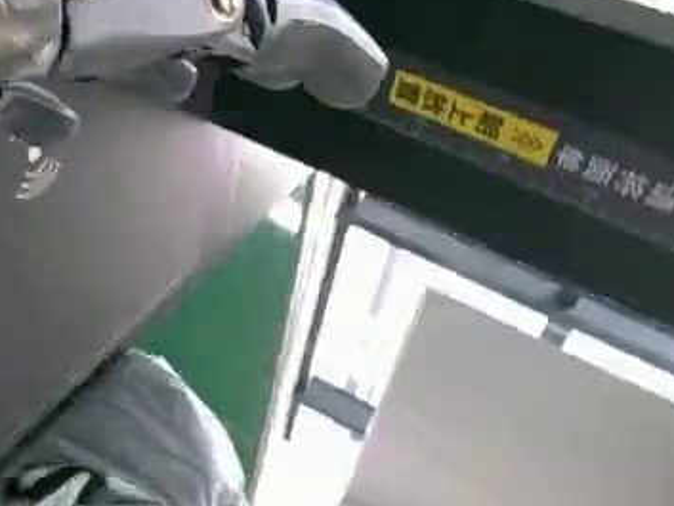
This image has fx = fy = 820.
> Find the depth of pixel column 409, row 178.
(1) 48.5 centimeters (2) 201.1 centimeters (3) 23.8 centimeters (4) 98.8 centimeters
1
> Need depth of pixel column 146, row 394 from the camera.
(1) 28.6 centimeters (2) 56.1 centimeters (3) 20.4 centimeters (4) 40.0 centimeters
2
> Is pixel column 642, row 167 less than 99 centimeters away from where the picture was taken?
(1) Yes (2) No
1
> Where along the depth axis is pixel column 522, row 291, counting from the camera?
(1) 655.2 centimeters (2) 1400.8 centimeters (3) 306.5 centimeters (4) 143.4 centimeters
3
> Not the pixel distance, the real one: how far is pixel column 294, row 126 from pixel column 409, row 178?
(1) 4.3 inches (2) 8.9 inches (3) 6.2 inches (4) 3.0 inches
4
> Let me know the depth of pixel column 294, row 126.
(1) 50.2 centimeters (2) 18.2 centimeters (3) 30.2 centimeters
1
